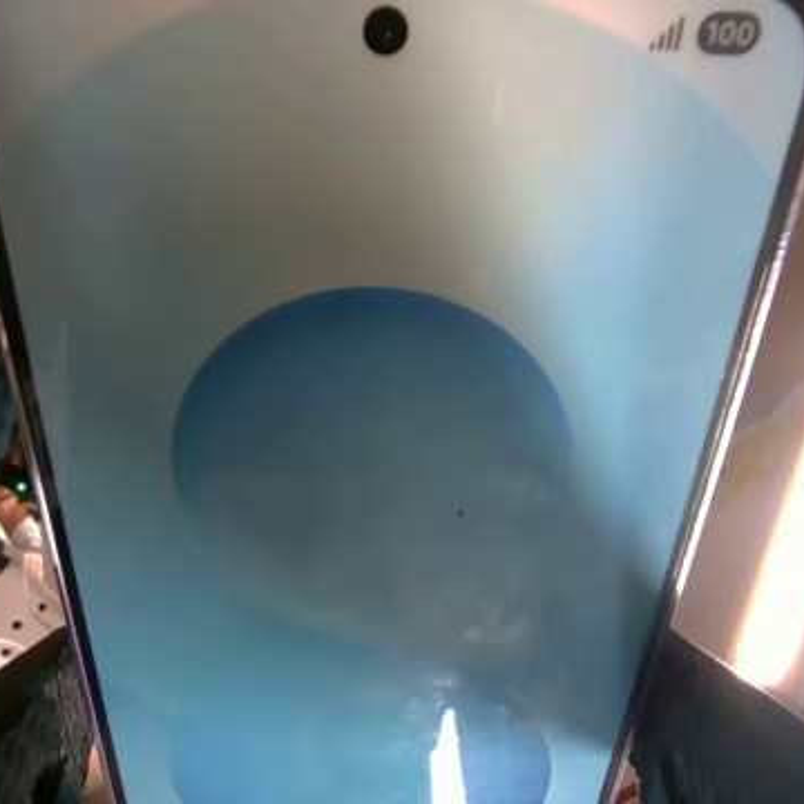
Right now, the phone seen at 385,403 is 1.6 inches from the gripper tips.
